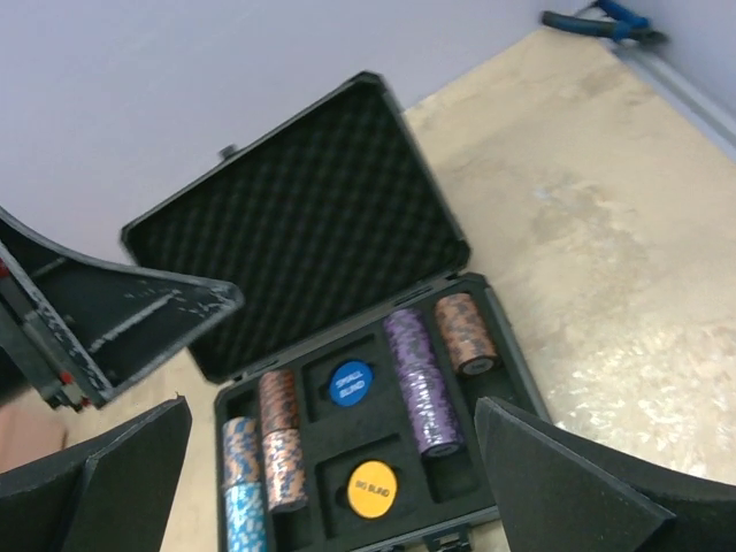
Prompt: How far off is the yellow disc at pixel column 373, row 485 from the blue disc at pixel column 350, row 385, in inches? Return JSON.
Response: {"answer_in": 4.0}

Prompt: For my lab report, what is the width of the yellow disc at pixel column 373, row 485, in inches? Return JSON.
Response: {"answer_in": 2.0}

Prompt: Find the depth of the yellow disc at pixel column 373, row 485. (Unit: inches) Return JSON.
Response: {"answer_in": 17.7}

Prompt: How far from the camera would you say the blue disc at pixel column 350, row 385 is, in inches? Return JSON.
Response: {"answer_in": 20.1}

